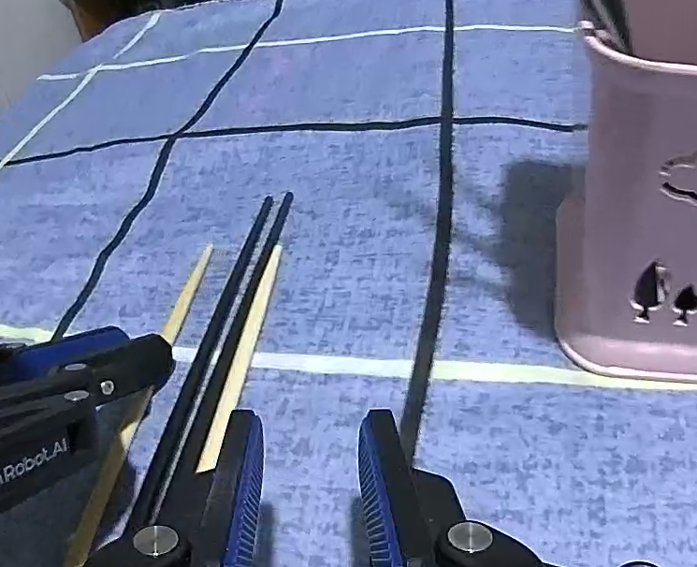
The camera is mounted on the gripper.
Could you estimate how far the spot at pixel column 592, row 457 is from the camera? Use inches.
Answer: about 6.2 in
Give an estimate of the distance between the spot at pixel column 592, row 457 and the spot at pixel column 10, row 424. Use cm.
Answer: about 16.3 cm
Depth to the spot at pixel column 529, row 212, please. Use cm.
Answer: about 24.1 cm
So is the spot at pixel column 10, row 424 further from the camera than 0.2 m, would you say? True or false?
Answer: false
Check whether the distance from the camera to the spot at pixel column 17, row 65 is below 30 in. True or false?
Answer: false
